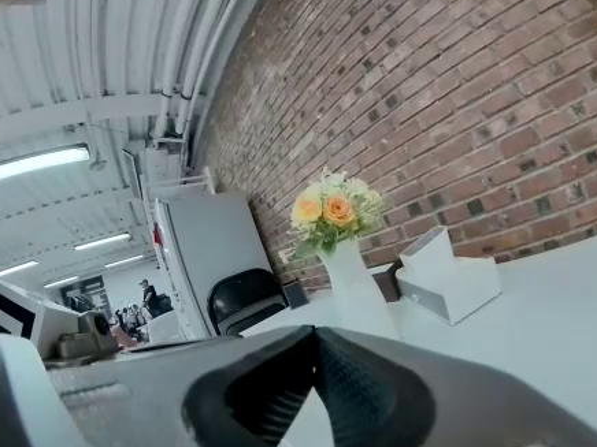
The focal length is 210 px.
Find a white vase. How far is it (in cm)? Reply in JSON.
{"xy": [363, 309], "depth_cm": 33.2}
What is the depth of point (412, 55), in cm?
51.1
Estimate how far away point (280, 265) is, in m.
1.354
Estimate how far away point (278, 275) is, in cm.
139.7
